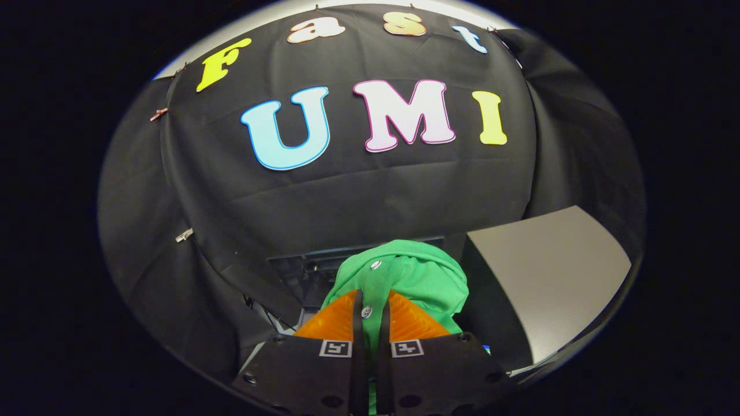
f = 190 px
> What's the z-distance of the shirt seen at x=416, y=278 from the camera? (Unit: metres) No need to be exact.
around 0.14 m
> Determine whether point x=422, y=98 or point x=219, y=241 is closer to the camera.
point x=422, y=98
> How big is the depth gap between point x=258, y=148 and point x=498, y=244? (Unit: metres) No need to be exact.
around 0.25 m
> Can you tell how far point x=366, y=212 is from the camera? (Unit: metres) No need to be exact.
around 0.70 m
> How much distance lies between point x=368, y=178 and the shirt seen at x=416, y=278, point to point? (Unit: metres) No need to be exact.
around 0.55 m
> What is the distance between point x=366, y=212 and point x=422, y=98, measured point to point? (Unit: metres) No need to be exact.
around 0.54 m
